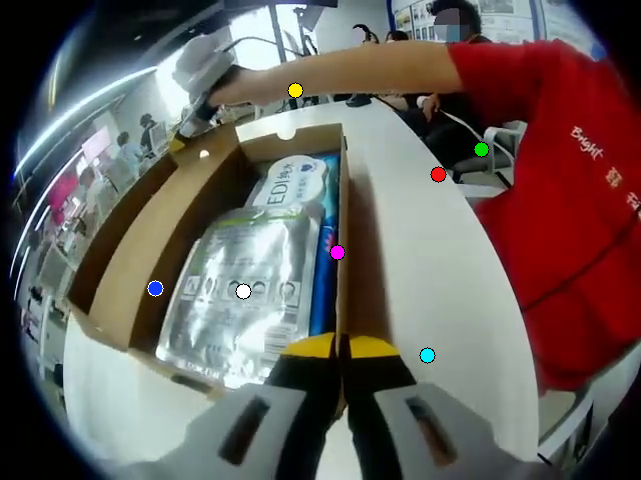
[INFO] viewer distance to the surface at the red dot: 30 centimeters
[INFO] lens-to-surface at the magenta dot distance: 17 centimeters
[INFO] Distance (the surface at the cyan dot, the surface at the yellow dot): 33 centimeters
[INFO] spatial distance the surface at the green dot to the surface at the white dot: 90 centimeters
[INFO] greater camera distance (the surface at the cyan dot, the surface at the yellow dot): the surface at the yellow dot
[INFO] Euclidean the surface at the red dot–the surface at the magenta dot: 24 centimeters
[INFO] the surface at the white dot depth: 14 centimeters
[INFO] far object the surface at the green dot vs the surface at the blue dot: the surface at the green dot
